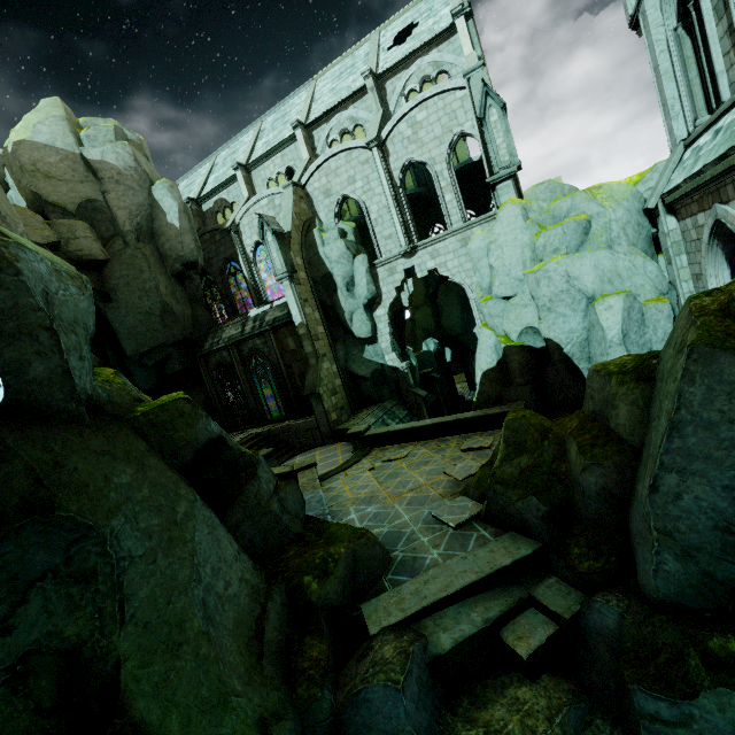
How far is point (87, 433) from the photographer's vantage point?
529 centimetres

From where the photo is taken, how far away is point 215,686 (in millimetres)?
4336

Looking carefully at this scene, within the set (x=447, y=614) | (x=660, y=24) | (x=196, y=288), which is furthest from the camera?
(x=196, y=288)

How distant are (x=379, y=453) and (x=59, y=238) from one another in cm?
2094

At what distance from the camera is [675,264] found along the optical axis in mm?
11250

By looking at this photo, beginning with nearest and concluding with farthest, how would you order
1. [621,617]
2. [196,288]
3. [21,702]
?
[21,702] → [621,617] → [196,288]

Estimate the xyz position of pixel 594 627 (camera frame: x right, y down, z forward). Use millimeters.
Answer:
(3433, 3937, 5562)

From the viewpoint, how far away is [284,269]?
20.0m

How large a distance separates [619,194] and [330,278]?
15.1 metres

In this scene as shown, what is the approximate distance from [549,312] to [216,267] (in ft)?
79.6

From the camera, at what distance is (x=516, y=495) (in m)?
7.47

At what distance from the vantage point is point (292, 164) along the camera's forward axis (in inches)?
1076

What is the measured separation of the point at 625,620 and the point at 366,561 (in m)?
4.52

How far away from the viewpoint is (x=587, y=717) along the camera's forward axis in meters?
5.28

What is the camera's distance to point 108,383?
7.70 meters

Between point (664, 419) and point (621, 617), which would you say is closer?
point (664, 419)

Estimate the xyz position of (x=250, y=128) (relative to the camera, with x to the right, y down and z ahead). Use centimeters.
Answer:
(-1052, -2160, 3316)

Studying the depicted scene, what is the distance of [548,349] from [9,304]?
14246 millimetres

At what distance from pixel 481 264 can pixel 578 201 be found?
4.03 meters

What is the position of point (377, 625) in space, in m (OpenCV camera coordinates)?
(0.17, 4.57, 6.51)

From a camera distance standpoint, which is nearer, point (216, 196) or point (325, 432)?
point (325, 432)

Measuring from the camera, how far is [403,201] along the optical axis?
834 inches

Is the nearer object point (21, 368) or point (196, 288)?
point (21, 368)
